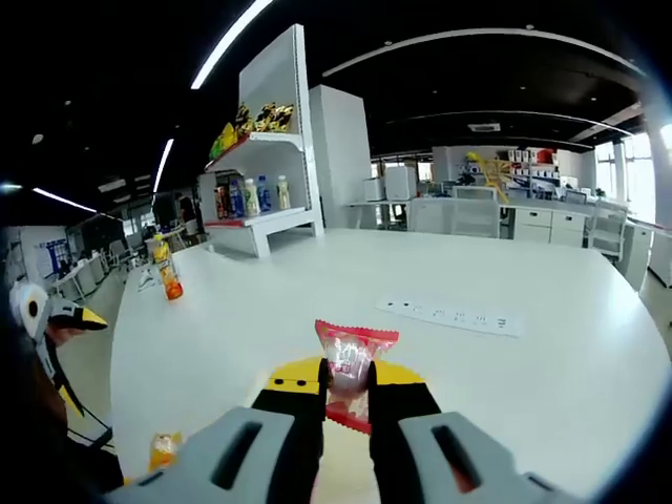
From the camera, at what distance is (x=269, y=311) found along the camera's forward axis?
0.450m

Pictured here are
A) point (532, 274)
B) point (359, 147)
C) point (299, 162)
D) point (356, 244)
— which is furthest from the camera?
point (359, 147)

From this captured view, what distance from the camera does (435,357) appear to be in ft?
0.883

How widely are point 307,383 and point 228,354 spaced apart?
1.068 ft

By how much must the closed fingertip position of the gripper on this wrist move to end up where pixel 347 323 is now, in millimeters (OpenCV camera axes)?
(-9, 72, 255)

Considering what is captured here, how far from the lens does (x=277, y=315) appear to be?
43.0cm

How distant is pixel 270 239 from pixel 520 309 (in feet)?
3.895

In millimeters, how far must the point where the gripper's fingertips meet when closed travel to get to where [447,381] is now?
186

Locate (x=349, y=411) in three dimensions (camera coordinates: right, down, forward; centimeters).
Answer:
(0.2, 8.2, 9.3)

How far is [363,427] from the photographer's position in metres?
0.087

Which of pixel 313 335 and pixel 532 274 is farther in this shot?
pixel 532 274

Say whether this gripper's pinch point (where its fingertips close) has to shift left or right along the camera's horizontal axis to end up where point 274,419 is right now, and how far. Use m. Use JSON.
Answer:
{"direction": "left", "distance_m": 0.033}

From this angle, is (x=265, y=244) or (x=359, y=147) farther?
(x=359, y=147)

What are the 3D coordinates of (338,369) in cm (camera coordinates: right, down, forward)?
(-0.4, 5.9, 10.1)

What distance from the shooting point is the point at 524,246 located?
59.8cm

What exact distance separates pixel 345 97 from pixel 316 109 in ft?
2.357

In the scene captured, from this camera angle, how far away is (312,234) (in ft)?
3.832

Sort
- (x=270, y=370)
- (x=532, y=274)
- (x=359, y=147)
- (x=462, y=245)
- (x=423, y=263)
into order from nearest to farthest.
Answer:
1. (x=270, y=370)
2. (x=532, y=274)
3. (x=423, y=263)
4. (x=462, y=245)
5. (x=359, y=147)

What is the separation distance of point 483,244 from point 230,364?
81.6cm

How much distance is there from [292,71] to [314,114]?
1858 mm

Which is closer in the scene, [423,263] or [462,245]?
[423,263]

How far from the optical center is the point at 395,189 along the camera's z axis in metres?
2.387

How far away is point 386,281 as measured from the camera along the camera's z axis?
1.714 feet

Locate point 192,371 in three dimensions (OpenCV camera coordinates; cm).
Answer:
(-25.6, 19.8, 26.3)

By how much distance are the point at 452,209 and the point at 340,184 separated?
215.3cm

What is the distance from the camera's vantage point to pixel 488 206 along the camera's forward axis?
0.824 metres

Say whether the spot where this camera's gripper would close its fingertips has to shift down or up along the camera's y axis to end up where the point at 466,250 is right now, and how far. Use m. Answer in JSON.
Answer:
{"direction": "up", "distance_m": 0.063}
